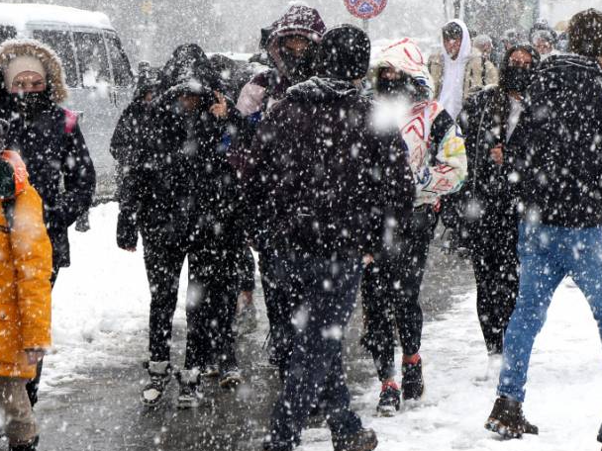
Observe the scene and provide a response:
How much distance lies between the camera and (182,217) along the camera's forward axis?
6.87 m

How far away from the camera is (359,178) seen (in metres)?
5.49

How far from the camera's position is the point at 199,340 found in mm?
7090

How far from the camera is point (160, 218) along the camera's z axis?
6877 millimetres

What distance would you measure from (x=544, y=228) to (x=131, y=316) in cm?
425

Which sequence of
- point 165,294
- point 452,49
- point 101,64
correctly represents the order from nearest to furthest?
point 165,294 → point 452,49 → point 101,64

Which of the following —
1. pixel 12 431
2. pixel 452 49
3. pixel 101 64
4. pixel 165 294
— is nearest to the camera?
pixel 12 431

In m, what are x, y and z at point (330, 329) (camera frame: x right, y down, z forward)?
(0.13, 0.45, 5.54)

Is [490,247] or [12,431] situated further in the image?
[490,247]

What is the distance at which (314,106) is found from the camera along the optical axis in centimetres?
551

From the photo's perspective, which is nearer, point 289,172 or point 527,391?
point 289,172

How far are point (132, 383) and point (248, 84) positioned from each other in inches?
74.8

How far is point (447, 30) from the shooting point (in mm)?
10721

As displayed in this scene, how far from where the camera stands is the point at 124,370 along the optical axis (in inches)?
311

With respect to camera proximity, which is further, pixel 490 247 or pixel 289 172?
pixel 490 247

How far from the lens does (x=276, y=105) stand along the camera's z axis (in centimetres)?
559

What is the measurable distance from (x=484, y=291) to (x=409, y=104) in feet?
4.84

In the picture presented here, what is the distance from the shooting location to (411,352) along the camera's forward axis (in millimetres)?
6916

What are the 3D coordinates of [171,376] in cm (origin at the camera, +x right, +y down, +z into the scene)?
(-77, 90, 764)

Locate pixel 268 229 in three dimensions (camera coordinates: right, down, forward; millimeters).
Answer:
(-144, 20, 5752)

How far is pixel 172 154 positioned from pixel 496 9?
27.4m

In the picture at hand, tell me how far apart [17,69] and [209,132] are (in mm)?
1382

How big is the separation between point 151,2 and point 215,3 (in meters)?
10.6
